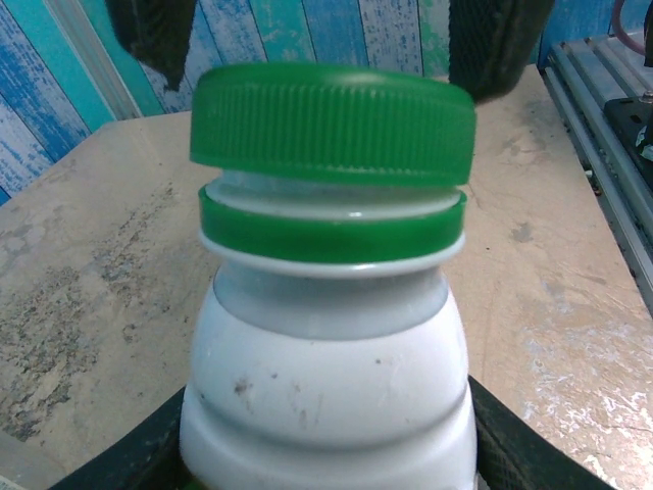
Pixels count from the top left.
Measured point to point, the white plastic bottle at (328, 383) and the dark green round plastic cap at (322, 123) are 3 centimeters apart.
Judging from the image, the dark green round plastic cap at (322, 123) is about 4 centimeters long.
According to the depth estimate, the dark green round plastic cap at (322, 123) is 4 centimeters from the camera.
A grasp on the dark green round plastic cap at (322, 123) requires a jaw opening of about 1 centimeter.
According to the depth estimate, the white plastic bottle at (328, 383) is 5 centimeters from the camera.
